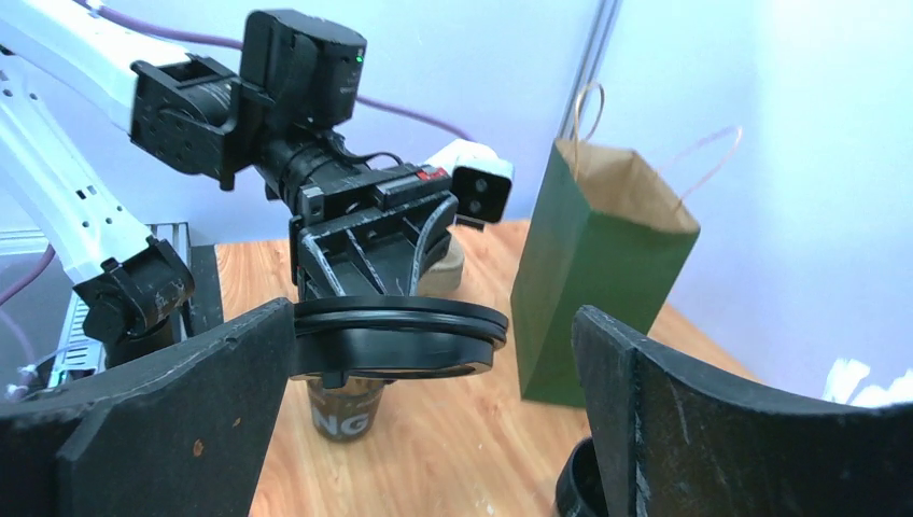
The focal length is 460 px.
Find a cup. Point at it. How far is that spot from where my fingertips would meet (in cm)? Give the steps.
Where the fingertips would meet: pixel (433, 312), depth ≈ 14.9 cm
Cup: pixel (343, 406), depth ≈ 43.4 cm
Ahead = object depth - fingertip depth = 43.4 - 14.9 = 28.5 cm
Right of the fingertips ≈ -9.6 cm
Down from the fingertips ≈ 12.4 cm
Total distance = √(ahead² + right² + down²) = √(28.5² + (-9.6)² + 12.4²) = 32.5 cm
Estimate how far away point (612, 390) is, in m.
0.11
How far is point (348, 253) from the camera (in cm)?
24.8
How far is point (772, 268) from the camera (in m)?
0.67
